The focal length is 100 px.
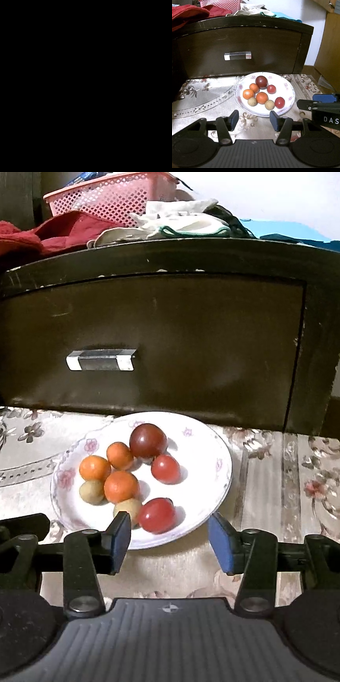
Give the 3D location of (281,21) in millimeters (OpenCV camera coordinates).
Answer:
(83, -201, 255)

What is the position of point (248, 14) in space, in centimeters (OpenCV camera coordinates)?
(-2.7, -26.1, 29.0)

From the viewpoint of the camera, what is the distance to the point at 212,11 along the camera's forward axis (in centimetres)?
34.2

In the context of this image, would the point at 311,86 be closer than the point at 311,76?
Yes

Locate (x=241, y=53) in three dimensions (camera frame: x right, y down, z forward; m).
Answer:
(-0.049, -0.104, 0.310)

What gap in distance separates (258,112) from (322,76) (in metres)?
0.801

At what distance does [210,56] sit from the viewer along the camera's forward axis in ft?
1.005

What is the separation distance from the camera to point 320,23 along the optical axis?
0.585m

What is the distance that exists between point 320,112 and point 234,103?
237mm

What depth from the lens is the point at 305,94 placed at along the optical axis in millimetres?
317

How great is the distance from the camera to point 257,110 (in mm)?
258

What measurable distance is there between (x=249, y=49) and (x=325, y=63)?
75.3 centimetres

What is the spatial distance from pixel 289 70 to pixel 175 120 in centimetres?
46.0

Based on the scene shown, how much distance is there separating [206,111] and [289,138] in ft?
0.855

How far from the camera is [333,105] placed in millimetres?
89

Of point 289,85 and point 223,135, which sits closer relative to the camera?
point 223,135

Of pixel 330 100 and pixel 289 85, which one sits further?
pixel 289 85

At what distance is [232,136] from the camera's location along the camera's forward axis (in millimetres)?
205

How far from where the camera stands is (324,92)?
729 mm

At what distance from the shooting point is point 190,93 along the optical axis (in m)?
0.298

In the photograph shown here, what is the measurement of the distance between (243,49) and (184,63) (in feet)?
0.788

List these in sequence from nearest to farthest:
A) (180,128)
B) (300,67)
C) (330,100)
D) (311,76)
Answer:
(330,100)
(180,128)
(300,67)
(311,76)

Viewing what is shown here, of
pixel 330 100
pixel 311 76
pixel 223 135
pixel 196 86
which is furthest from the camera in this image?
pixel 311 76
